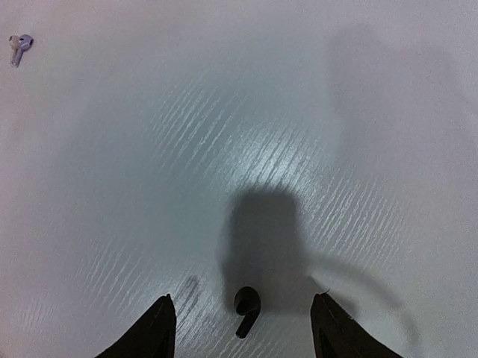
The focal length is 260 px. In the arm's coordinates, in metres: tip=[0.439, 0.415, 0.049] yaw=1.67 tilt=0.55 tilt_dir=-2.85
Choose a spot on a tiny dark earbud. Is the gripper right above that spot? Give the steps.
Tiny dark earbud: at (246, 300)
Going straight down, the gripper lands at: (250, 284)
Gap right in the image ≈ -0.002 m
Gap up in the image ≈ -0.007 m
Image right, in the arm's axes = (cos(yaw), sin(yaw)) = (cos(1.67), sin(1.67)) = (-0.099, 0.995)
Image up, in the arm's axes = (-sin(yaw), cos(yaw)) = (-0.995, -0.099)
Move = gap right · image right + gap up · image up = -0.002 · (-0.099, 0.995) + (-0.007) · (-0.995, -0.099) = (0.007, -0.001) m
Goal = tip + move = (0.439, 0.415) + (0.007, -0.001) = (0.446, 0.414) m
Length of the move = √(0.007² + (-0.001)²) = 0.007 m
Lined up (within 0.02 m)? 0.007 < 0.02, so yes
